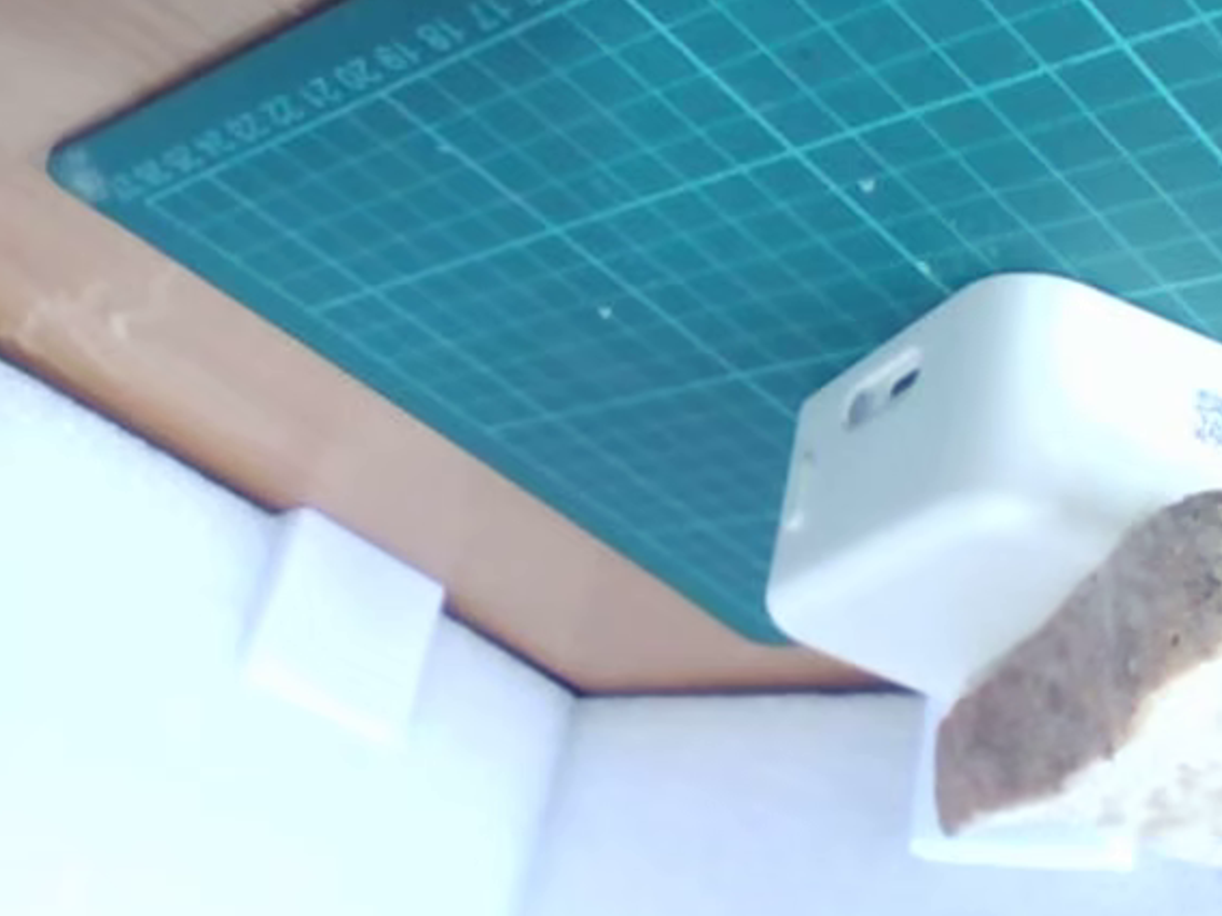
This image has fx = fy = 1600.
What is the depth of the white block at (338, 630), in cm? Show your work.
Physical span: about 6.6 cm
Endpoints: (314, 710), (367, 541)
Apparent span = sqrt((367 - 314)^2 + (710 - 541)^2) = 177 px
Depth = focal length * physical span / apparent span = 1600 * 6.6 / 177 = 59.7 cm
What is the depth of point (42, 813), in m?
0.53
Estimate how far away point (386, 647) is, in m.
0.63
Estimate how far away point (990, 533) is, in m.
0.33
